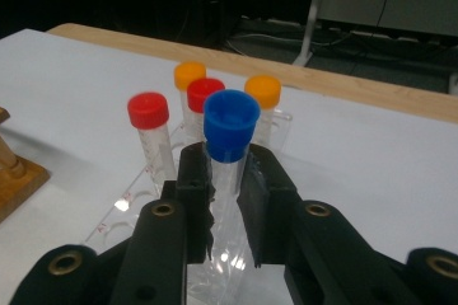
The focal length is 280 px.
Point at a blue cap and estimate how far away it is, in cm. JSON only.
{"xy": [232, 107], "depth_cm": 6.8}
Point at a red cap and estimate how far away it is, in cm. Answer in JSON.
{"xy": [146, 104], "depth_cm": 14.0}
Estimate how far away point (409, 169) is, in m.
0.259
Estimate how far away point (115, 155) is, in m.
0.297
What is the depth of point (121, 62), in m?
0.446
